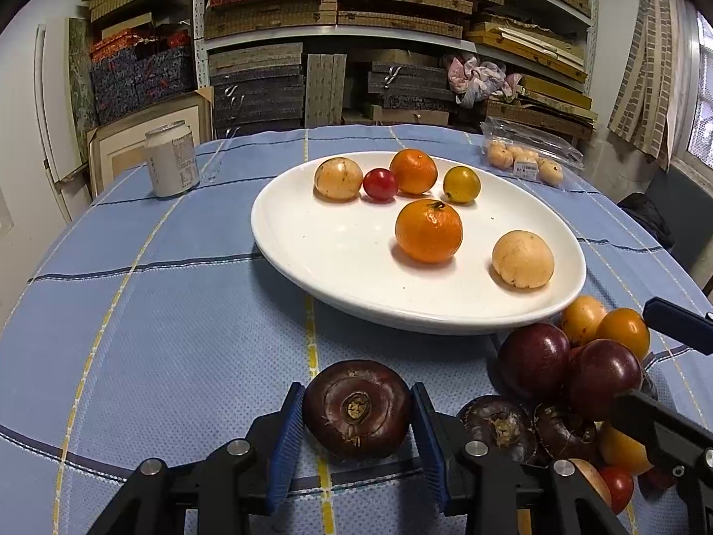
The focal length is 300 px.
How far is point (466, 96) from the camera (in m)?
0.97
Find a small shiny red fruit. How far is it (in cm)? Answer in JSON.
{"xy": [380, 183], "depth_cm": 25.2}
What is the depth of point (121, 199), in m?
0.30
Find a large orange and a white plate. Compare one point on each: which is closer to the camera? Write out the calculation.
Large orange: pixel (429, 234), depth ≈ 18.1 cm
White plate: pixel (339, 250), depth ≈ 21.2 cm
Compare the depths: 18.1 < 21.2
Closer to the camera: large orange
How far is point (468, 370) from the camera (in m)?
0.16
